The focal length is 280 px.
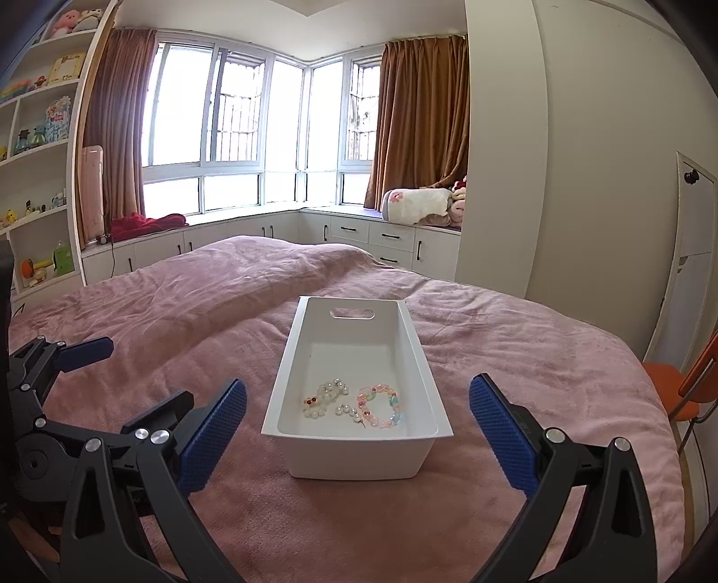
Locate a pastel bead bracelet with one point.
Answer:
[382,406]

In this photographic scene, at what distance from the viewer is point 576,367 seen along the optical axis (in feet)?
1.400

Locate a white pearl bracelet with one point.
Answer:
[324, 395]

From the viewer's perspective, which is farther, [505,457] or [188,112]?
[188,112]

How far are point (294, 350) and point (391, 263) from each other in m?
1.621

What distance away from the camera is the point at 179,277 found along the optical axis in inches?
31.74

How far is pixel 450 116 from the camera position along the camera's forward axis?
171.4 centimetres

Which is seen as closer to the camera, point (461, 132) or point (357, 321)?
point (357, 321)

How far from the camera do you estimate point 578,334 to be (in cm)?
54.9

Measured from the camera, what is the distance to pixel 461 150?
1693mm

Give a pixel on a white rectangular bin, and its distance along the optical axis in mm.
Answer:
[292,359], 326 mm

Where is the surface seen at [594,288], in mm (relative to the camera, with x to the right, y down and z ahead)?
(1134, -46, 966)

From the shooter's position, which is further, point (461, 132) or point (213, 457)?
point (461, 132)

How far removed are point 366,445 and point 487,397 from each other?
172 mm

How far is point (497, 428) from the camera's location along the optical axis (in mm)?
86

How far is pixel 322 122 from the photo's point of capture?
2574mm

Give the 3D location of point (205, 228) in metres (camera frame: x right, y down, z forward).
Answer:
(-1.007, -0.456, 1.578)

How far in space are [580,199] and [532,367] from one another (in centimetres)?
99.3

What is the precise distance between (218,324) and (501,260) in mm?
1199

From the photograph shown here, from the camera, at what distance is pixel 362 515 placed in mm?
225

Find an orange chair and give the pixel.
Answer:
[678,386]

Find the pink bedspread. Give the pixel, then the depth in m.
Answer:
(180, 323), 0.474 m
